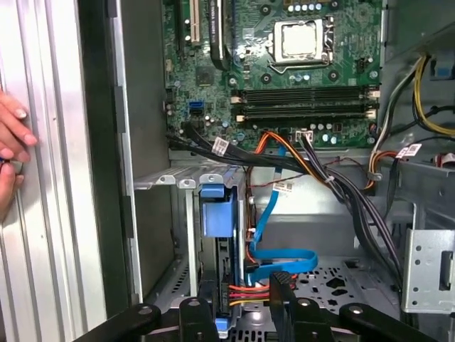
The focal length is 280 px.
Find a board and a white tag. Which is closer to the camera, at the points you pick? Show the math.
Board: pixel (193, 80), depth ≈ 33.5 cm
White tag: pixel (220, 145), depth ≈ 27.0 cm
Compare the depths: 27.0 < 33.5
Closer to the camera: white tag
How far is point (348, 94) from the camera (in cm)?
31.1
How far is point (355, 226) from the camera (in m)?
0.25
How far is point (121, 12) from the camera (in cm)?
19.2
